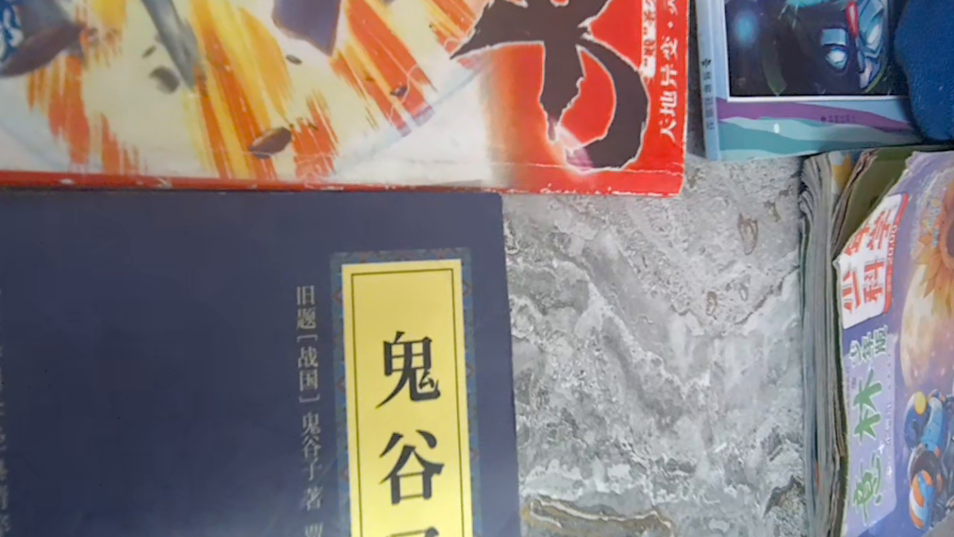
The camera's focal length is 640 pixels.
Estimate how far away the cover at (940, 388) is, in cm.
31.7
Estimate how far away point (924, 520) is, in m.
0.325
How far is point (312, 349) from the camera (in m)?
0.148
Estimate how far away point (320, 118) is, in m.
0.146
